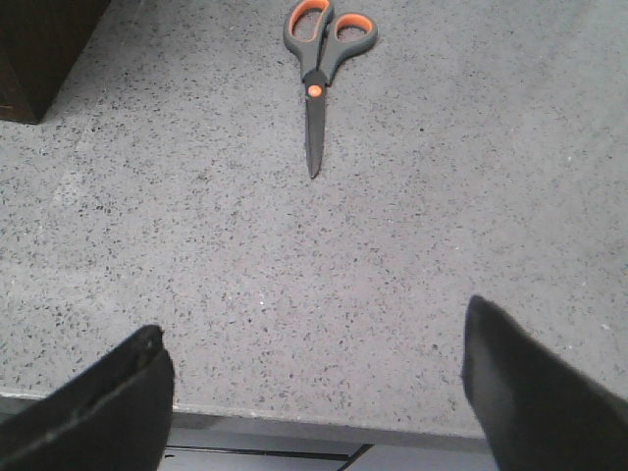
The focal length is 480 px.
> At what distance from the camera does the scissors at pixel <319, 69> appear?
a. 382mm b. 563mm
a
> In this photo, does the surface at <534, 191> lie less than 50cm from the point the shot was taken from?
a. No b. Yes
b
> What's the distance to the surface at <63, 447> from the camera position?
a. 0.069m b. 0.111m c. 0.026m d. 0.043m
a
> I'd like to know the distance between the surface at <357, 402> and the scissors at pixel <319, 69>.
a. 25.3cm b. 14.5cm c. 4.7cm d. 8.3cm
a
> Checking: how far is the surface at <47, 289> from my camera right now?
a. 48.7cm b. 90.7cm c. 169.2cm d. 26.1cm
d
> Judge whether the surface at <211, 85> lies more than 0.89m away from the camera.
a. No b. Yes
a
